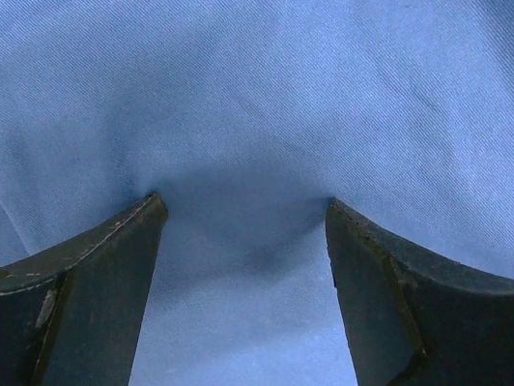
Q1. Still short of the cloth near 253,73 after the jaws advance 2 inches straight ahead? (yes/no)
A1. no

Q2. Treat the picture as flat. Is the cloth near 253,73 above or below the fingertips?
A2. above

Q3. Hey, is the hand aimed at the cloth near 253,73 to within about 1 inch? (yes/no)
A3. no

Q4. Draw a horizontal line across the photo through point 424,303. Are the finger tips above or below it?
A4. above

